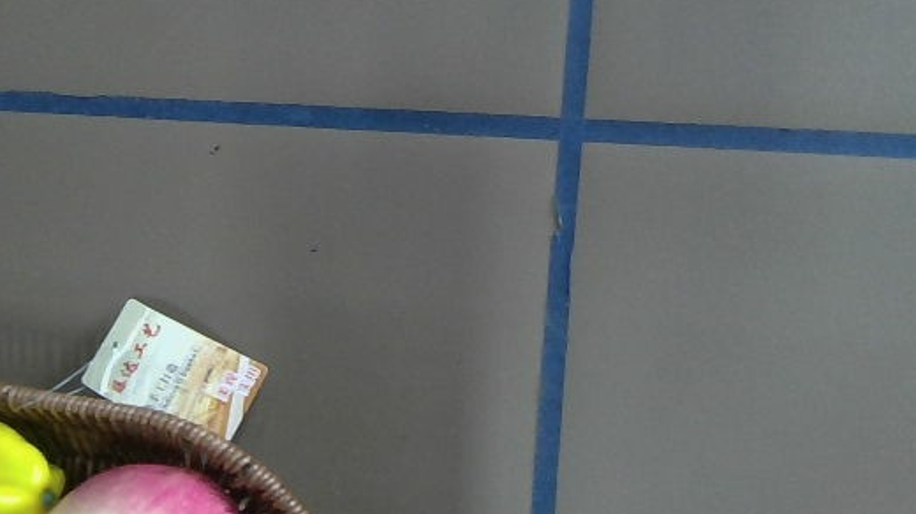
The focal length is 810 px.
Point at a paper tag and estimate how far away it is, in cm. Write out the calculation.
Pixel: (154, 363)
Opposite edges: (104, 341), (245, 411)
Span in the image = sqrt((245 - 104)**2 + (411 - 341)**2) = 157 px
Actual span ~ 7.1 cm
Depth = focal length * actual span / span in the image = 810 * 7.1 / 157 = 36.6 cm
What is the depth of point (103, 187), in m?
0.377
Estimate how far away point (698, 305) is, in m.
0.342
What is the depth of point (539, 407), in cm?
35.0
